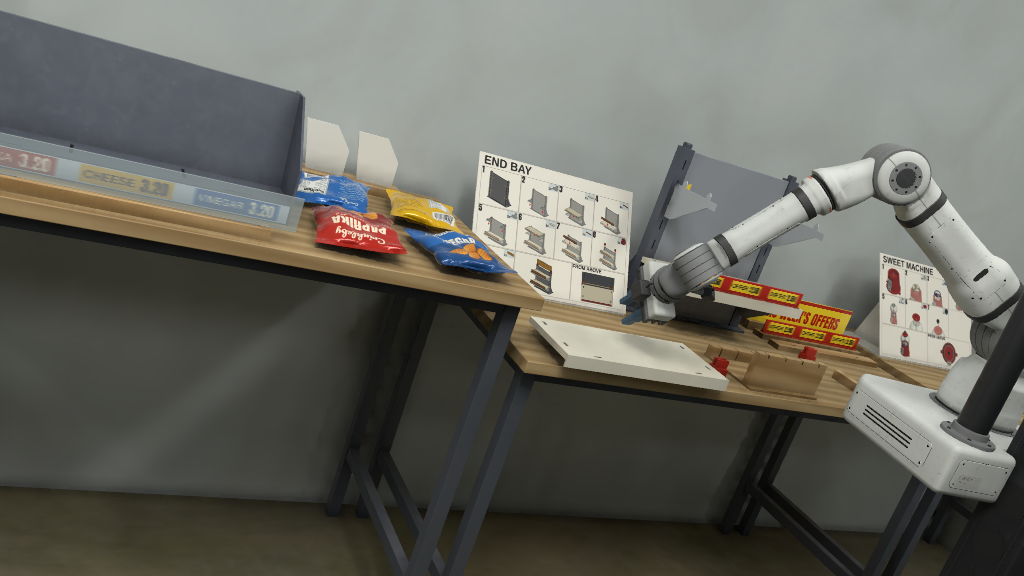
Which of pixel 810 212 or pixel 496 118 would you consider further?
pixel 496 118

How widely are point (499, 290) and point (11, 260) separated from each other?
100.1cm

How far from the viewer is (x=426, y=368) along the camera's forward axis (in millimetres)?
2202

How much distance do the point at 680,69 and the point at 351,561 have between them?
142.1 centimetres

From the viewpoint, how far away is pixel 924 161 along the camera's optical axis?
1.475 metres

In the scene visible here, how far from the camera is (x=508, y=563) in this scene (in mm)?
2254

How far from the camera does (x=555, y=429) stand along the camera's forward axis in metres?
2.442

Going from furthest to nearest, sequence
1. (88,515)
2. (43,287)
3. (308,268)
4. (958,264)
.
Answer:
(88,515) → (43,287) → (958,264) → (308,268)

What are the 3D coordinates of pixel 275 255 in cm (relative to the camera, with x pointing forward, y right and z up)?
(130.8, -35.3, 4.8)

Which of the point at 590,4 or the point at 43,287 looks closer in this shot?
the point at 43,287

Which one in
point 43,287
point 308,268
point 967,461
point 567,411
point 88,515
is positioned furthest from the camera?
point 567,411

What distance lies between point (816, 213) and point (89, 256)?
141.4 cm

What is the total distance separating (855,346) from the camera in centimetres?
249.0

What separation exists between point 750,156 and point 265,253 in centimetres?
147.7

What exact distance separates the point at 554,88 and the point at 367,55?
17.70 inches

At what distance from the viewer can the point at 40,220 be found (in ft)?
3.824

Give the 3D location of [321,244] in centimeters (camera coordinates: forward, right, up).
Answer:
(139.7, -30.3, 6.9)

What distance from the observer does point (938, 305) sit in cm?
264.2

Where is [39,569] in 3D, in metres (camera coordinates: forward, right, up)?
(1.707, -0.920, -0.548)

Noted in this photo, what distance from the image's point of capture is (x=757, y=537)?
2.865 metres

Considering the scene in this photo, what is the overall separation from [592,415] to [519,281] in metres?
0.991

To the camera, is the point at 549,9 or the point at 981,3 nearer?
the point at 549,9

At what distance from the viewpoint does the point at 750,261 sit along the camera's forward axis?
2243 mm
